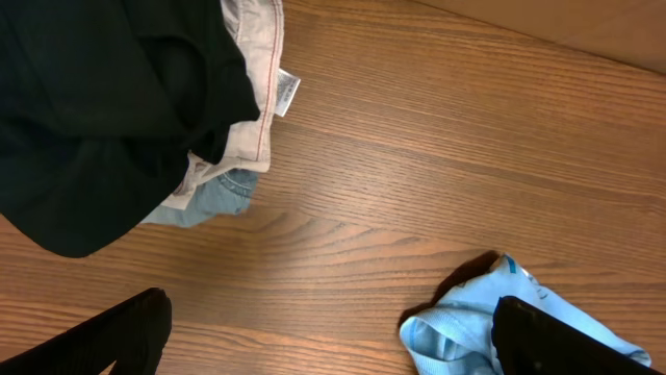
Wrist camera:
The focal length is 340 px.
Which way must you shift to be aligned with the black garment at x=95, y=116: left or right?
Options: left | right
left

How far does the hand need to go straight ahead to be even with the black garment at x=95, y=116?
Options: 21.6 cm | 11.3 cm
11.3 cm

